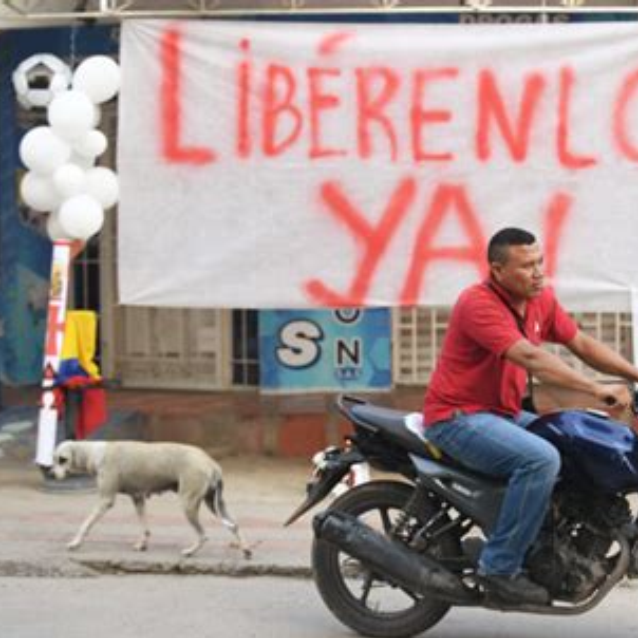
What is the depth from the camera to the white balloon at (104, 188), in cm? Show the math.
Opposite edges: (104, 166), (104, 209)
Real size across the line of sight ≈ 25.0 cm
Size in the image = 209 - 166 = 43 px
Focal length ≈ 1560 px
Distance from the camera = focal length * real size / size in the image = 1560 * 25.0 / 43 = 907.0 cm
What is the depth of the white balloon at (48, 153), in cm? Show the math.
Opposite edges: (19, 151), (71, 151)
Real size across the line of sight ≈ 29.8 cm
Size in the image = 71 - 19 = 52 px
Distance from the camera = focal length * real size / size in the image = 1560 * 29.8 / 52 = 894.0 cm
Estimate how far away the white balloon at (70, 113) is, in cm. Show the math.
Opposite edges: (58, 93), (94, 128)
Real size across the line of sight ≈ 28.4 cm
Size in the image = sqrt((94 - 58)^2 + (128 - 93)^2) = 50 px
Distance from the camera = focal length * real size / size in the image = 1560 * 28.4 / 50 = 886.1 cm
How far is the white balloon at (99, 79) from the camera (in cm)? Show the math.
Opposite edges: (96, 55), (96, 104)
Real size across the line of sight ≈ 28.2 cm
Size in the image = 104 - 55 = 49 px
Distance from the camera = focal length * real size / size in the image = 1560 * 28.2 / 49 = 897.8 cm
